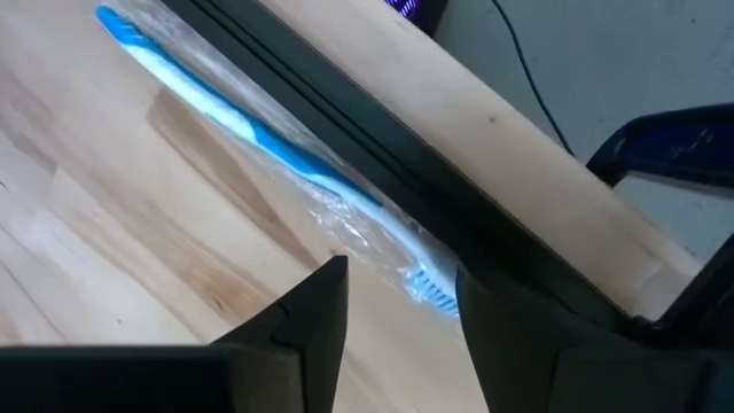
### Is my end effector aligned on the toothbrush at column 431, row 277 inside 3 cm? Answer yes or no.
yes

